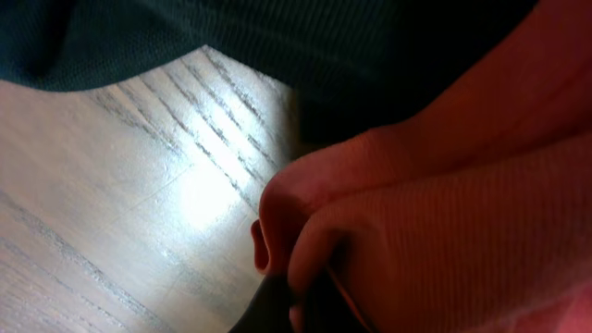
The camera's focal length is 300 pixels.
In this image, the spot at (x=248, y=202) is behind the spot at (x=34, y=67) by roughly 0.03 m.
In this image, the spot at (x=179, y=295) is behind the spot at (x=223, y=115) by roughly 0.03 m.
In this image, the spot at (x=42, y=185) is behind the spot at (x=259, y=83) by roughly 0.02 m.
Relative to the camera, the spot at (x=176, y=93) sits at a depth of 0.09 m.
